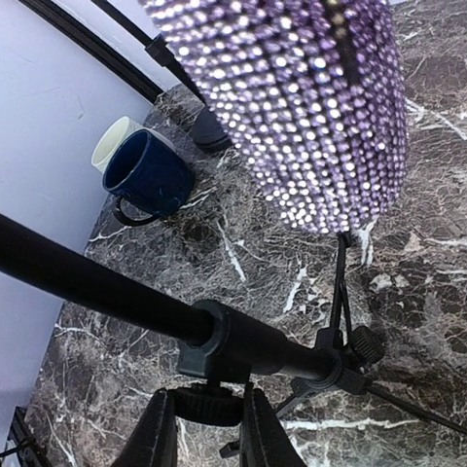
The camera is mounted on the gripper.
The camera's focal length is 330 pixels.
If this shot were displayed unmirrored, unlike a selfie preview, is the glittery microphone located at (299, 77) on the right or left of the blue mug located at (145, 174)? Answer: Right
Counting sideways only, which of the glittery microphone located at (299, 77) or the blue mug located at (145, 174) sits farther from the right side of the frame? Answer: The blue mug
